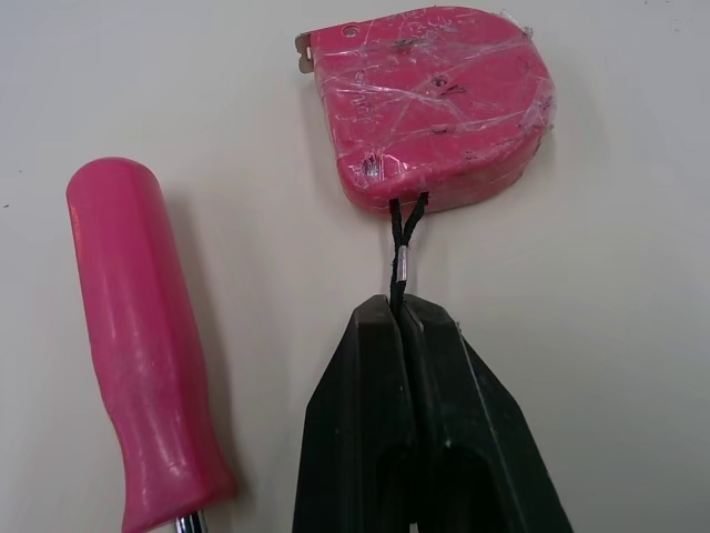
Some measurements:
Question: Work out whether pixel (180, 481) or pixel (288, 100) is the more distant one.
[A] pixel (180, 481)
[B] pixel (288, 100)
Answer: B

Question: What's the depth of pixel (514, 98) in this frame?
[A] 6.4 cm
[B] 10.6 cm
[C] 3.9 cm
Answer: B

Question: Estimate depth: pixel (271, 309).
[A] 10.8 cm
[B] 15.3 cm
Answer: A

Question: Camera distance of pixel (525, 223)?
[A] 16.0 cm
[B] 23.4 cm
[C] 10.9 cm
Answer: C

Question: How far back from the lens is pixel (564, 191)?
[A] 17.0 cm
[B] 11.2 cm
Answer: B

